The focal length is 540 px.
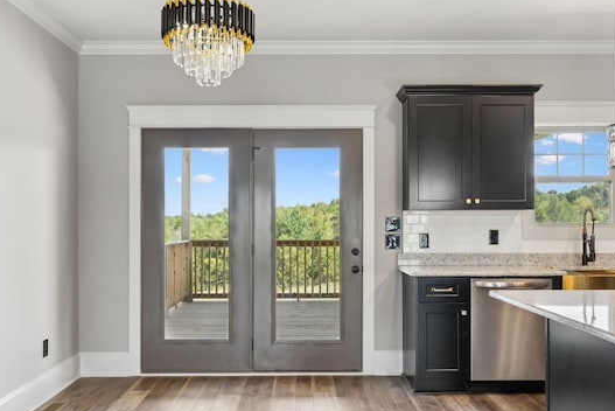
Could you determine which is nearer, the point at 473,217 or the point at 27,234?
the point at 27,234

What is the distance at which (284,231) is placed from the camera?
4609mm

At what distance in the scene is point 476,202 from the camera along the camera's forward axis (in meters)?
4.32

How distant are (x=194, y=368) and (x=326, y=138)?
2244mm

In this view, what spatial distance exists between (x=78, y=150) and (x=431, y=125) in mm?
2930

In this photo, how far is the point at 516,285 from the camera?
4020 millimetres

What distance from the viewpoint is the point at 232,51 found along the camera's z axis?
266 centimetres

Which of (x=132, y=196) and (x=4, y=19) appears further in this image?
(x=132, y=196)

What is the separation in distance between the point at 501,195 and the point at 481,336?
112cm

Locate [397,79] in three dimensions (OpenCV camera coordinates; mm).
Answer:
(768, -1071, 4660)

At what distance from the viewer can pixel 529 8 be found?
12.9 feet

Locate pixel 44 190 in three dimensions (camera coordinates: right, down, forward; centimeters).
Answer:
(-192, -11, 395)

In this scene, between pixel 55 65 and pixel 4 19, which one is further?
pixel 55 65

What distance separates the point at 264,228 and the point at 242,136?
80cm

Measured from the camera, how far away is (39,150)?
3884 millimetres

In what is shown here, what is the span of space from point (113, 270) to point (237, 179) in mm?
1301

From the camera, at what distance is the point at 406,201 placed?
4.43m

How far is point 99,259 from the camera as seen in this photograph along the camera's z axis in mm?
4568

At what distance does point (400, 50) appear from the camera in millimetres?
4646

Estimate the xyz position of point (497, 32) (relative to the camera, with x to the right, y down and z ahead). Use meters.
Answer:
(1.53, -1.39, 4.40)

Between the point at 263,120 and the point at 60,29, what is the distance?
5.57 feet
